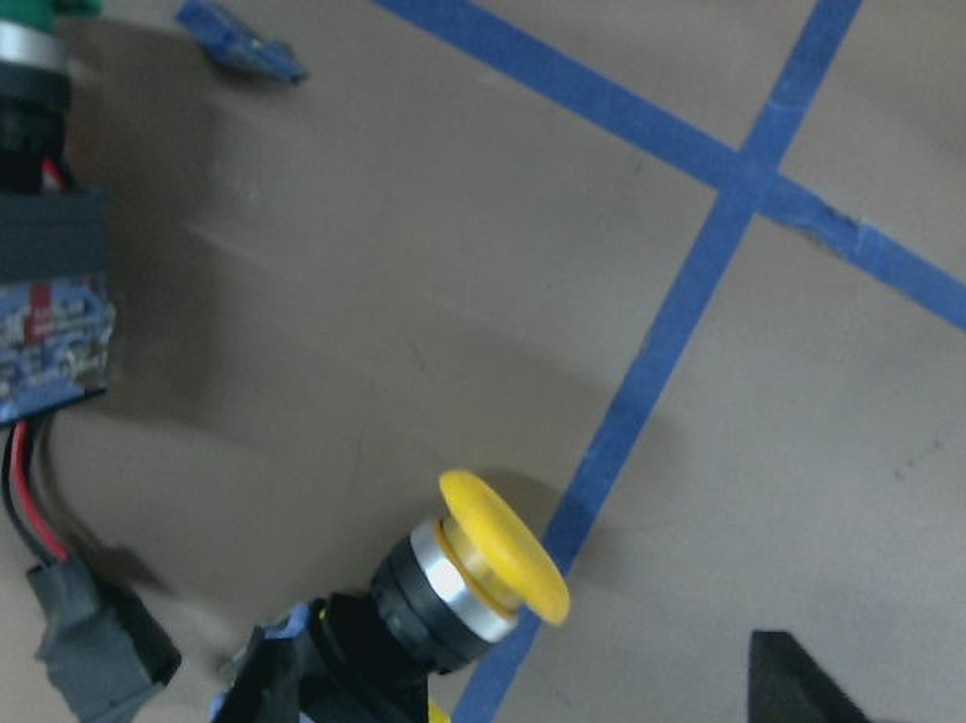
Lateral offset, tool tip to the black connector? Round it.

Left: 0.09 m.

